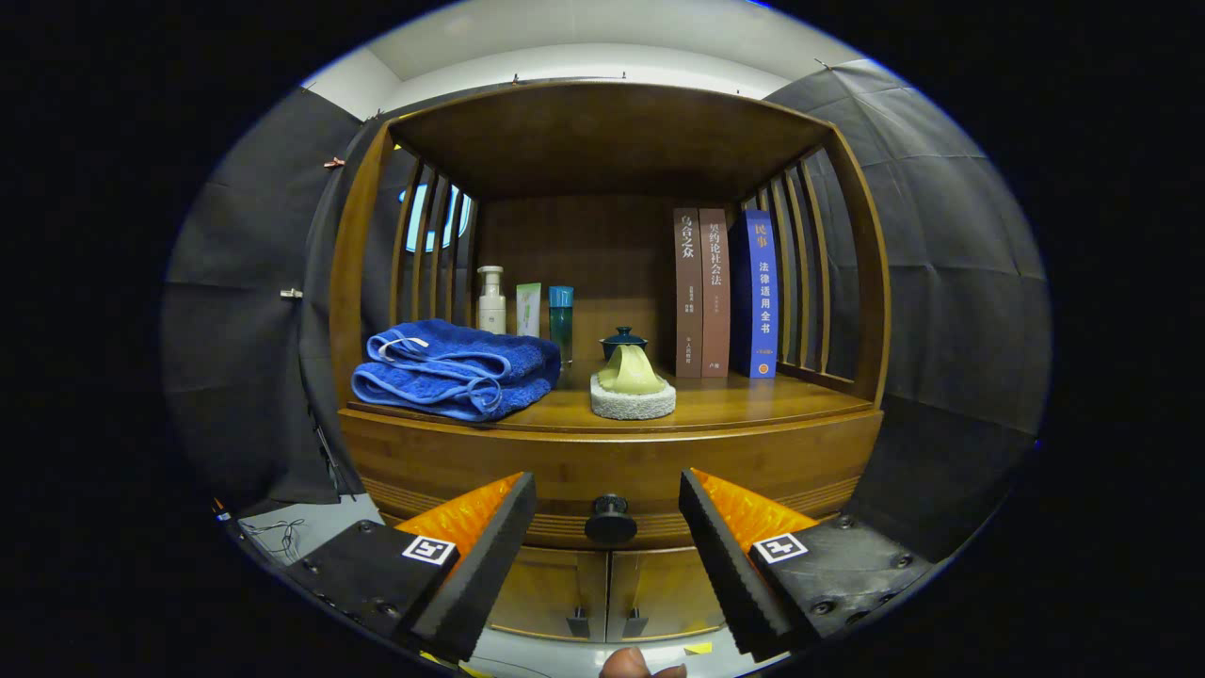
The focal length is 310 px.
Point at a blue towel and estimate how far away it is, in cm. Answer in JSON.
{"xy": [425, 384], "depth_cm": 22.4}
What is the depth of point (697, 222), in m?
0.384
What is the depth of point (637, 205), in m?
0.532
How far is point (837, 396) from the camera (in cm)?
26.2
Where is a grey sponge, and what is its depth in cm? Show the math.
Location: (617, 406)
Endpoints: (590, 395), (675, 401)
Apparent size = √((675 - 590)² + (401 - 395)²) = 85 px
Physical size ≈ 6.9 cm
Distance = focal length × physical size / apparent size = 310 × 6.9 / 85 = 25.2 cm
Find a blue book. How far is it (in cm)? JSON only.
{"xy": [750, 236], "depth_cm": 36.9}
